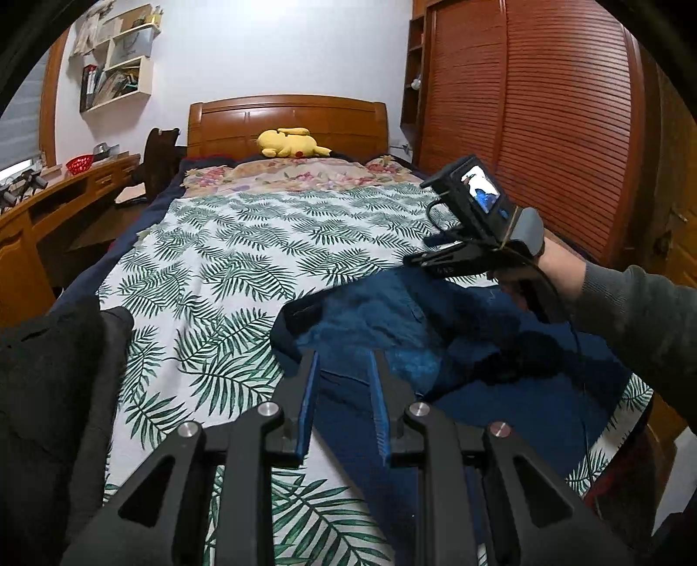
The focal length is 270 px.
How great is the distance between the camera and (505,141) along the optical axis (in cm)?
92.5

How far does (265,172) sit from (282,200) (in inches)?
22.35

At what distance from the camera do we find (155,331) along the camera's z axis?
1.040ft

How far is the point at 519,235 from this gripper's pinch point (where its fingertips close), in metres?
0.198

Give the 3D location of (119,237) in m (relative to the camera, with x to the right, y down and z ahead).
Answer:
(-0.696, -0.162, 0.591)

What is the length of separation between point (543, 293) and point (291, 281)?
1.268 feet

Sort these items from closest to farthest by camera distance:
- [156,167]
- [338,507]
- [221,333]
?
[338,507]
[221,333]
[156,167]

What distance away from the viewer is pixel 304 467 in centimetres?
19.3

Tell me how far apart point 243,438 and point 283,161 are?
1.598 meters

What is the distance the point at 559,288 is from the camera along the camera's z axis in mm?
225

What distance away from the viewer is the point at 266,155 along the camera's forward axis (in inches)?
55.47

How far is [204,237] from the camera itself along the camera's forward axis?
565mm

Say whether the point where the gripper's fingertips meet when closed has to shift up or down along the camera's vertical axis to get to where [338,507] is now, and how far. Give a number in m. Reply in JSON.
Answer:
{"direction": "down", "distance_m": 0.134}

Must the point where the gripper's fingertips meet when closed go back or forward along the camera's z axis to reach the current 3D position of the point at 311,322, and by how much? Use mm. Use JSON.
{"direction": "forward", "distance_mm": 188}

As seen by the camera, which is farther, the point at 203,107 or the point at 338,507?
the point at 203,107

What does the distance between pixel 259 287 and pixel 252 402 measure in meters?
0.221

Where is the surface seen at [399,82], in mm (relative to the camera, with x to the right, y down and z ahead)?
(428, -1651, 1628)

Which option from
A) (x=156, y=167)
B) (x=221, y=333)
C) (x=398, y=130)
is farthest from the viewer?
(x=398, y=130)

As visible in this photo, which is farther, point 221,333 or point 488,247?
point 221,333

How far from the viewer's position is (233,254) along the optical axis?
0.516m

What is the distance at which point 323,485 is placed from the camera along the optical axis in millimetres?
176

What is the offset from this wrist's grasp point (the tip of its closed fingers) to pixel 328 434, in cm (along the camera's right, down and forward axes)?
(-1.3, 8.1, 6.2)

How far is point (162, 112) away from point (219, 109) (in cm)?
46.0

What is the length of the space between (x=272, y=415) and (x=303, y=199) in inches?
36.37

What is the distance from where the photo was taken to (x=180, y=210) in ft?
2.565

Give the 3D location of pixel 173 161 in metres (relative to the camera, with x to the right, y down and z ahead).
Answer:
(-0.988, -0.741, 1.173)

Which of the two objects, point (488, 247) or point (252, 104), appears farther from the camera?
point (252, 104)
